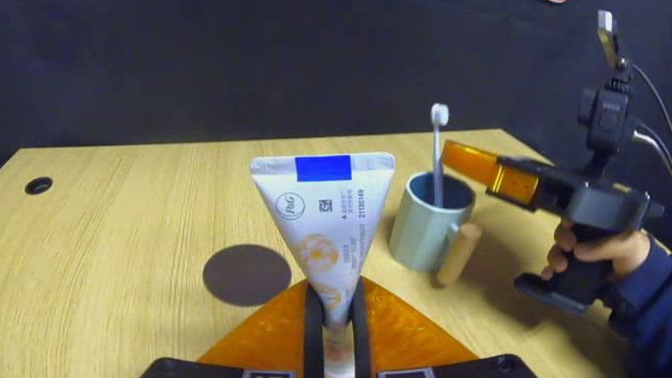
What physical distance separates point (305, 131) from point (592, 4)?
77.4 cm

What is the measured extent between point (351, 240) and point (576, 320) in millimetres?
426

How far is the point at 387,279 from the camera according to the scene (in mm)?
389

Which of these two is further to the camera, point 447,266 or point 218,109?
point 218,109

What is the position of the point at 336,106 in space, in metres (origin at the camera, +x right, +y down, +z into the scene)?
(0.000, -0.172, 0.578)

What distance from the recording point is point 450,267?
0.34 meters

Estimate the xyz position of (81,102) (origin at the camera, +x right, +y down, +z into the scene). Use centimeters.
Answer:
(-48.9, -16.4, 46.1)

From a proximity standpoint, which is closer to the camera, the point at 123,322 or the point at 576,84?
the point at 123,322

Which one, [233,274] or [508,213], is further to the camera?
[508,213]

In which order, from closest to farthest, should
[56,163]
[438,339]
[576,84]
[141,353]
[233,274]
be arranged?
1. [438,339]
2. [141,353]
3. [233,274]
4. [56,163]
5. [576,84]

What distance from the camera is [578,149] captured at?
0.79 m

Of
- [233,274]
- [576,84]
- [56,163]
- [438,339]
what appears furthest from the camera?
[576,84]

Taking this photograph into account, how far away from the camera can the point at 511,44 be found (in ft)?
1.75

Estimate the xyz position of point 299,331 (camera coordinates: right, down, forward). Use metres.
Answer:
(-0.012, 0.057, 0.104)

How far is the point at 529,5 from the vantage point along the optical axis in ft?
1.54

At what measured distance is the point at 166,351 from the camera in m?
0.27

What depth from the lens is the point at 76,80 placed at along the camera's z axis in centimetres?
42.7

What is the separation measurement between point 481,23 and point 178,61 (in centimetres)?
55.6

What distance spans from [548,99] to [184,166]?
837 millimetres

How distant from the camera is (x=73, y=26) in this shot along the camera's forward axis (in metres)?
0.35

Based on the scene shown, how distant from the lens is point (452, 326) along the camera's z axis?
12.66 inches

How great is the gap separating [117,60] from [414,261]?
58.5 cm
